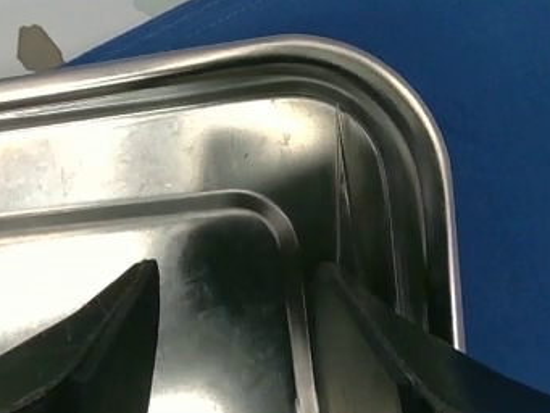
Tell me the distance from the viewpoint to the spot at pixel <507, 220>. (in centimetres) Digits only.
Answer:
15.9
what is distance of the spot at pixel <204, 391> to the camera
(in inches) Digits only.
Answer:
6.9
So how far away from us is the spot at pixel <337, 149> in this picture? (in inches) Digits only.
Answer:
6.2
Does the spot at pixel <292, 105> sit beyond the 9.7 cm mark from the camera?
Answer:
yes
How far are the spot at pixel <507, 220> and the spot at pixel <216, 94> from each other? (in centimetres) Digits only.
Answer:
7.8
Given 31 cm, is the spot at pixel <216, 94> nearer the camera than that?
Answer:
yes
